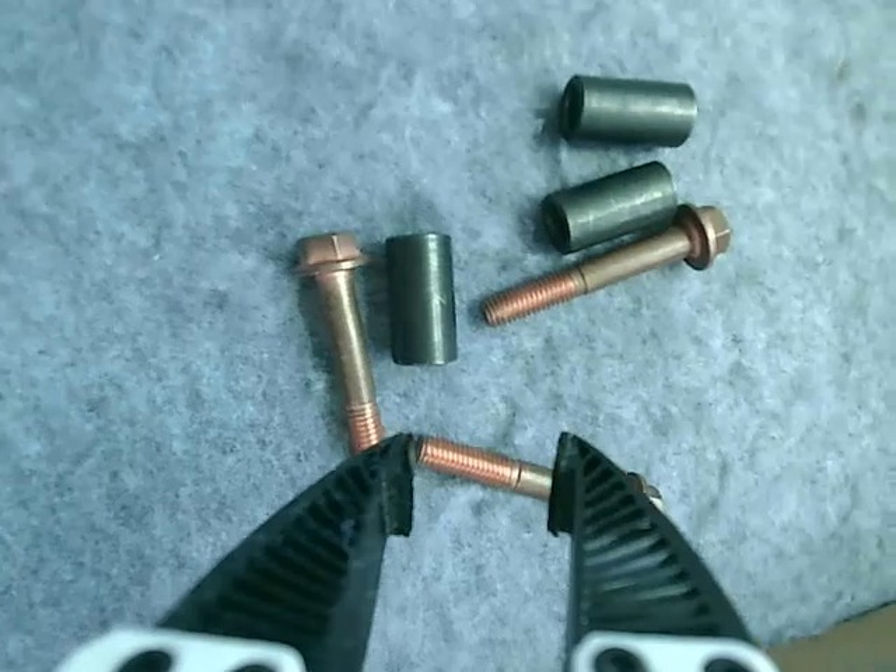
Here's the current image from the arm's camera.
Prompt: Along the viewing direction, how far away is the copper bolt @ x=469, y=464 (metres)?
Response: About 0.180 metres

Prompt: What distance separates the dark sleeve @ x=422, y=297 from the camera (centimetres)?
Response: About 16.4 centimetres

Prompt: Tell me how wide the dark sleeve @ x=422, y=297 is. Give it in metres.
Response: About 0.017 metres

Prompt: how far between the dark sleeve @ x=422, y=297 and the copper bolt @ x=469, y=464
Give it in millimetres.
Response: About 51 millimetres

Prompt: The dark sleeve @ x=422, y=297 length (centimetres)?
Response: About 3.4 centimetres

